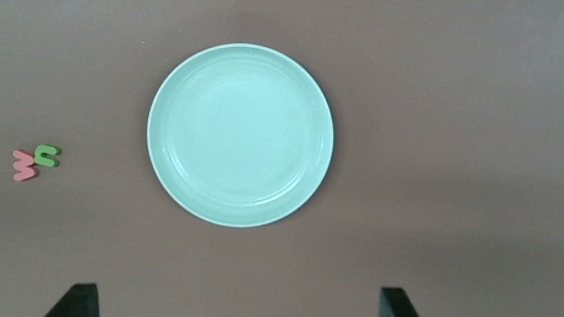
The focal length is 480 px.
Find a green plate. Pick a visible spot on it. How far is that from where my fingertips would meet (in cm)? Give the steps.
Where the fingertips would meet: at (243, 297), depth ~ 16.4 cm
Green plate: at (240, 121), depth ~ 52.7 cm
Ahead = object depth - fingertip depth = 52.7 - 16.4 = 36.3 cm
Right of the fingertips ~ -2.7 cm
Down from the fingertips ~ -6.3 cm
Distance = sqrt(ahead**2 + right**2 + down**2) = sqrt(36.3**2 + (-2.7)**2 + (-6.3)**2) = 36.9 cm
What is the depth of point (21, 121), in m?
0.542
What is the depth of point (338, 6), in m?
0.510
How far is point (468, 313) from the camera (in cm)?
55.2
